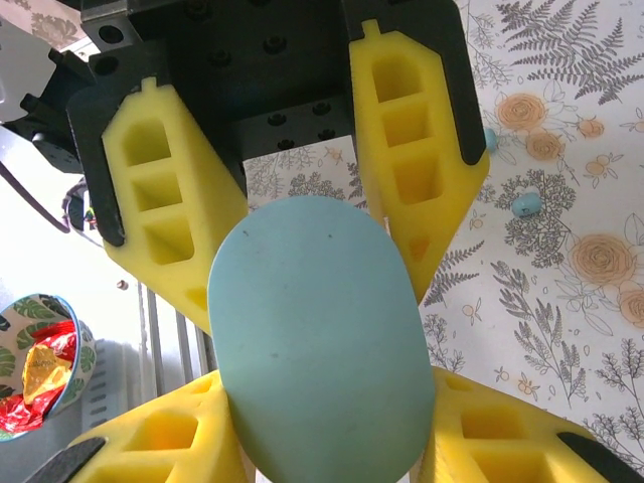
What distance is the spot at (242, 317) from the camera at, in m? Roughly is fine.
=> approx. 0.07 m
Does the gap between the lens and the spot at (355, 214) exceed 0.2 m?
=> no
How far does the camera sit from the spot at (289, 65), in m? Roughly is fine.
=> approx. 0.12 m
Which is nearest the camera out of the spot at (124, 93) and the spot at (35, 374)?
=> the spot at (124, 93)
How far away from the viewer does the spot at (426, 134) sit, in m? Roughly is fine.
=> approx. 0.09 m
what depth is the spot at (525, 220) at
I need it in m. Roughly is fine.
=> approx. 0.32 m
